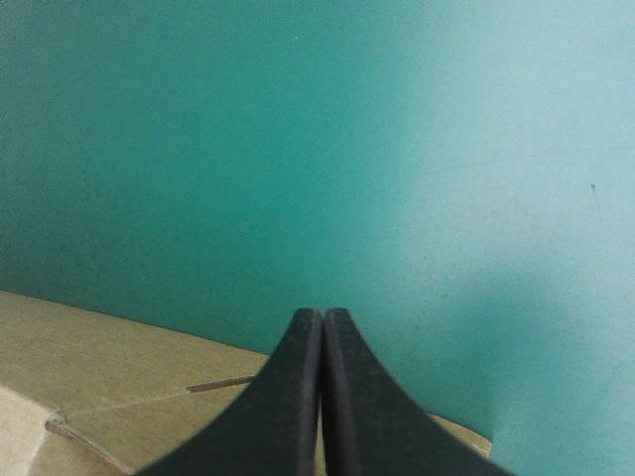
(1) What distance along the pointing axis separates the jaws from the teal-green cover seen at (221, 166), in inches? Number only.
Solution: 9.0
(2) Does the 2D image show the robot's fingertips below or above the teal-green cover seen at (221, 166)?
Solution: below
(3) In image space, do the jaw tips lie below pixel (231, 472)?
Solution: no
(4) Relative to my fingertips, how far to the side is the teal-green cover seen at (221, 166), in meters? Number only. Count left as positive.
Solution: 0.068
